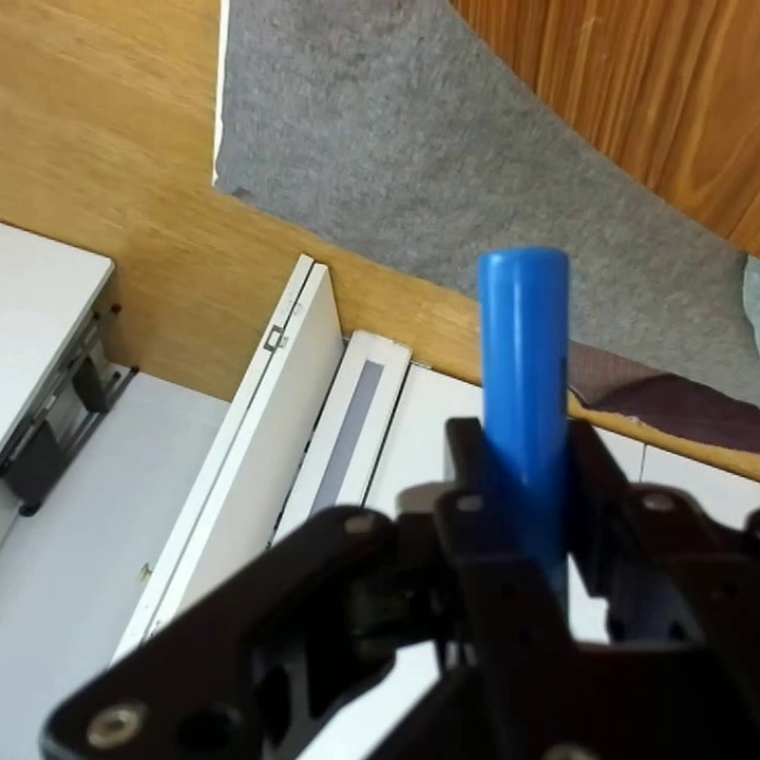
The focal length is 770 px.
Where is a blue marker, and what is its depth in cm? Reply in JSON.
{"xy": [524, 272], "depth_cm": 15.3}
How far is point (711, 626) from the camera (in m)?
0.091
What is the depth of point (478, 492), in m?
0.130
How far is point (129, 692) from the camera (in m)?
0.086
